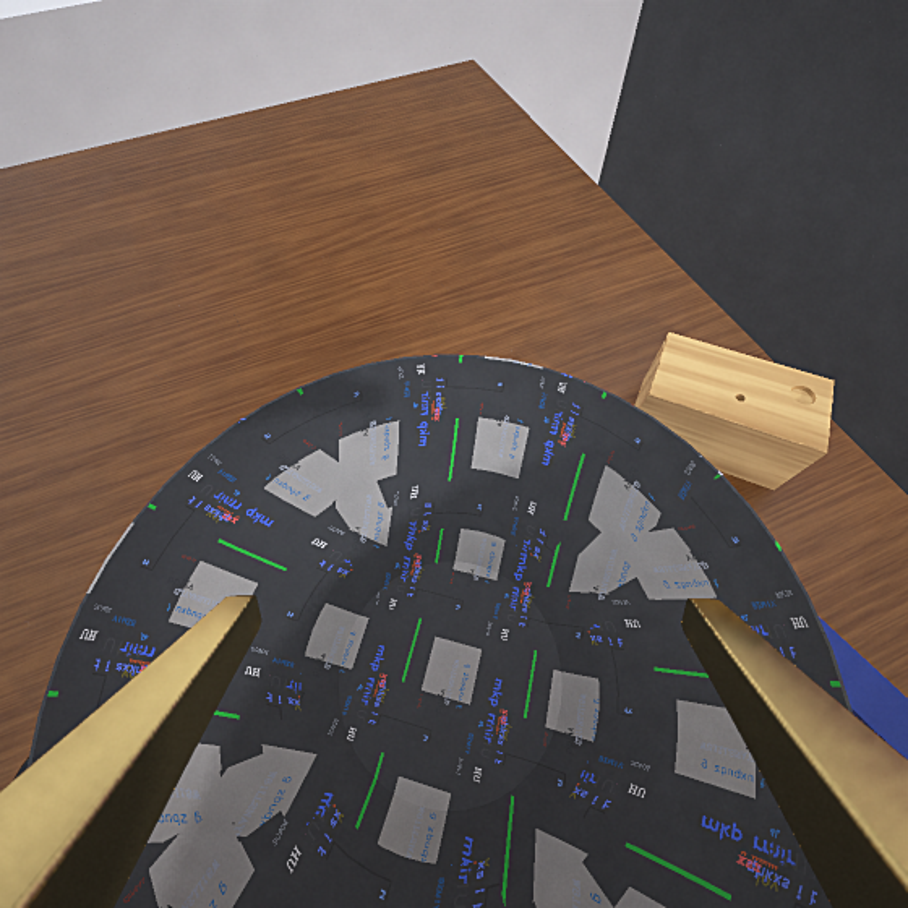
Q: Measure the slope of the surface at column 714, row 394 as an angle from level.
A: approximately 0°
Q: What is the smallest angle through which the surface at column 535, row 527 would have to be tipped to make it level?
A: approximately 49°
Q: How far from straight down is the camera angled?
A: approximately 29°
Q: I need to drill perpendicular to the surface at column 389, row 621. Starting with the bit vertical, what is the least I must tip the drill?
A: approximately 0°
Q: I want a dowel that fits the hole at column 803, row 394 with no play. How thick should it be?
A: approximately 0.5 in
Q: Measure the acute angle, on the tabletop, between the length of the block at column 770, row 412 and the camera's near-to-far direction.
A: approximately 61°
